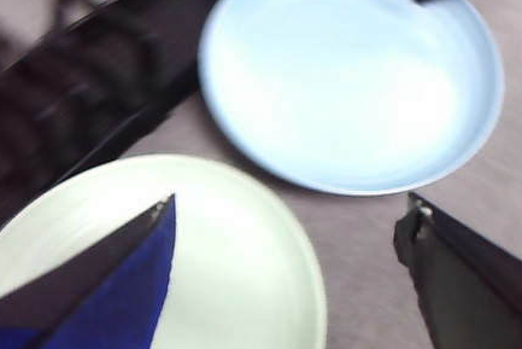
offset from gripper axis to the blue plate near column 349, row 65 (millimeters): 47 right, 56 down
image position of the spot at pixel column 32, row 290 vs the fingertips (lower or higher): lower
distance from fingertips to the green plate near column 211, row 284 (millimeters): 223
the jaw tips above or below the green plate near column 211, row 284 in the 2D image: above
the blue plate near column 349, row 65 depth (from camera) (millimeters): 446
